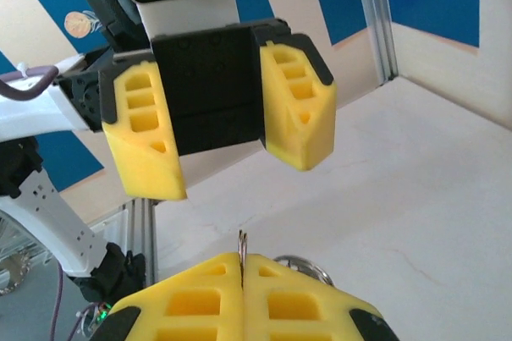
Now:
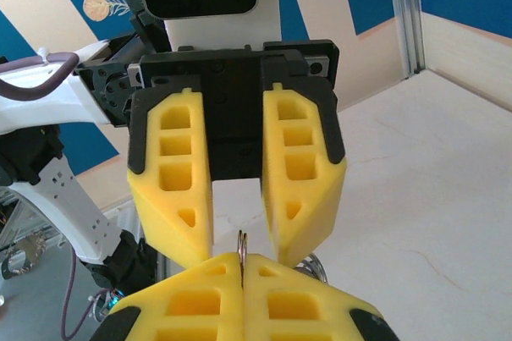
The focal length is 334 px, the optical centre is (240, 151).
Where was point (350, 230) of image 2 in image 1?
[333, 233]
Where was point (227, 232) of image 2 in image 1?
[214, 240]
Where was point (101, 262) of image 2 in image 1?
[89, 274]
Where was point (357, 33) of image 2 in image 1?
[332, 43]
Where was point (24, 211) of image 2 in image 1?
[8, 229]
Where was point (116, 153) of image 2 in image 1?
[99, 167]
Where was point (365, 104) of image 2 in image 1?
[343, 111]
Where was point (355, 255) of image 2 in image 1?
[338, 257]
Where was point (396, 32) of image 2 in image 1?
[369, 41]
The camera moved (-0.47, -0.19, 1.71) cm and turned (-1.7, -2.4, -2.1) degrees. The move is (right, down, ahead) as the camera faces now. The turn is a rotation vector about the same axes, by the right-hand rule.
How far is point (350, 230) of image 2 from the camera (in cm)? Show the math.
Same point in image 1: (333, 233)
Lens distortion: small
With the camera's turn undone = (333, 233) rotated by (1.7, 2.4, 2.1) degrees = (345, 227)
Shift in x = 345 - 350 = -5 px, too small to triangulate
Depth ~ 55.5 cm
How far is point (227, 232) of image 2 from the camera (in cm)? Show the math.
Same point in image 1: (214, 240)
Lens distortion: small
With the camera's turn undone = (214, 240) rotated by (1.7, 2.4, 2.1) degrees = (225, 229)
Shift in y = 229 - 232 = -3 px, too small to triangulate
Depth ~ 66.5 cm
